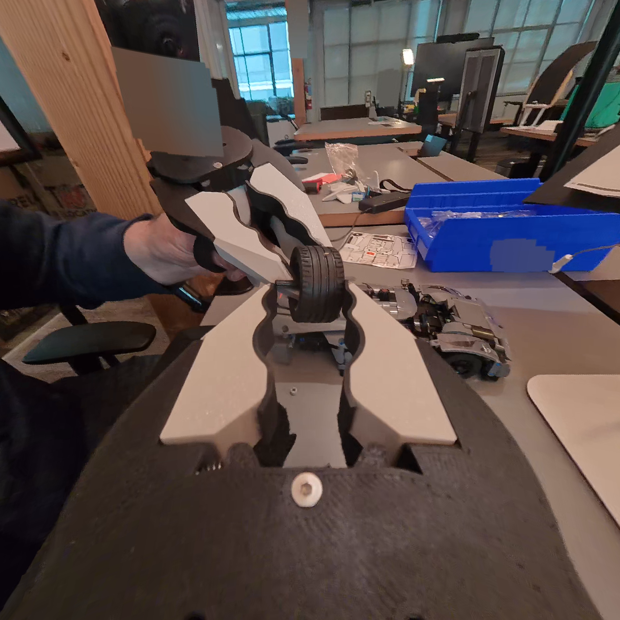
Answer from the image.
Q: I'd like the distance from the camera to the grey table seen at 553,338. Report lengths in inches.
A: 13.0 in.
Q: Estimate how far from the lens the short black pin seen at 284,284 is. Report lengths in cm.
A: About 14.8 cm from the camera.
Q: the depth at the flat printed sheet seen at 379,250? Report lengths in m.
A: Somewhere near 0.552 m.
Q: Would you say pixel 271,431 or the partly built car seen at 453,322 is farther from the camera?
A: The partly built car seen at 453,322 is further away.
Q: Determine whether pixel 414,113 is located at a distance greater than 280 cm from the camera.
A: Yes
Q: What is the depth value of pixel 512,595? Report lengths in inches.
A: It's about 1.5 in away.
